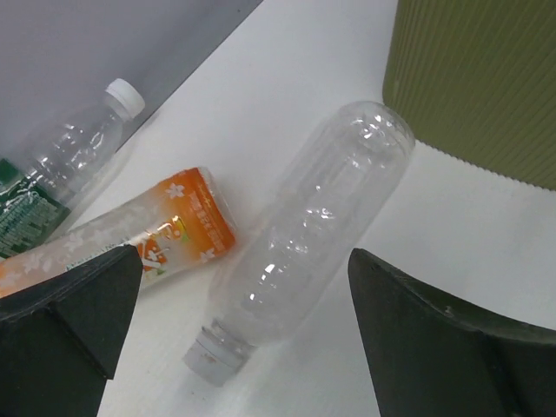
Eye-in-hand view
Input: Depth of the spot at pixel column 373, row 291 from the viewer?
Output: about 11.7 cm
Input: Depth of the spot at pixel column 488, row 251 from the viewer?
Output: about 27.9 cm
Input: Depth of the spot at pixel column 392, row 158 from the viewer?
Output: about 26.7 cm
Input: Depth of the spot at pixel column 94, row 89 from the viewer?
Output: about 31.1 cm
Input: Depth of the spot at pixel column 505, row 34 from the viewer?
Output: about 20.4 cm
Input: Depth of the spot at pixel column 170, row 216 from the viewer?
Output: about 23.4 cm
